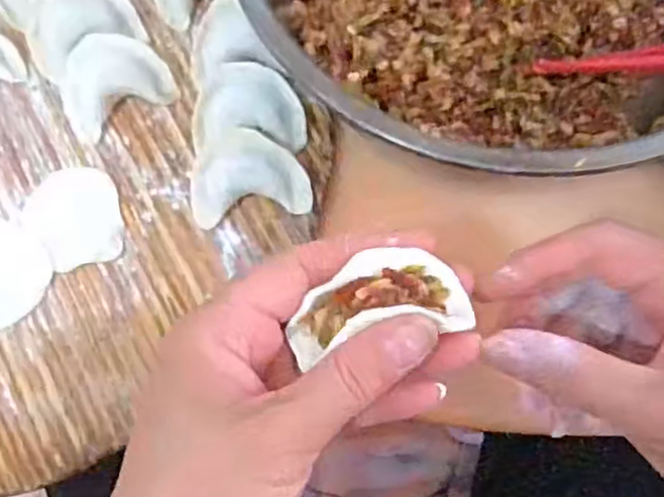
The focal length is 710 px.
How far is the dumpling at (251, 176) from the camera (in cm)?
34.0
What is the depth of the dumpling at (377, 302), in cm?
24.1
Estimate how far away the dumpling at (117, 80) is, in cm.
35.4
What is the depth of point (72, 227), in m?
0.348
